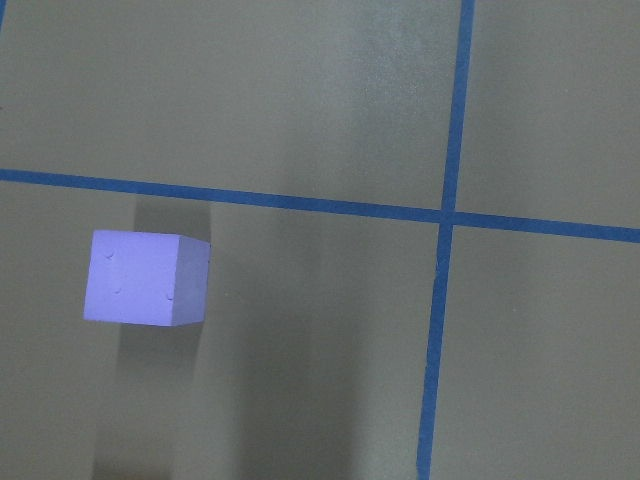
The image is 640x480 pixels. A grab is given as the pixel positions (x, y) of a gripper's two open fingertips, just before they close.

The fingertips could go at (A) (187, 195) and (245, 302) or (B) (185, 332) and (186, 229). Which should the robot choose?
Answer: B

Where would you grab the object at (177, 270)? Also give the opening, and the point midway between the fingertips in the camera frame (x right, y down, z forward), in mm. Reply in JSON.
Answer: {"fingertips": [[148, 335], [163, 222]], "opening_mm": 83, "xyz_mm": [-119, 29, 336]}

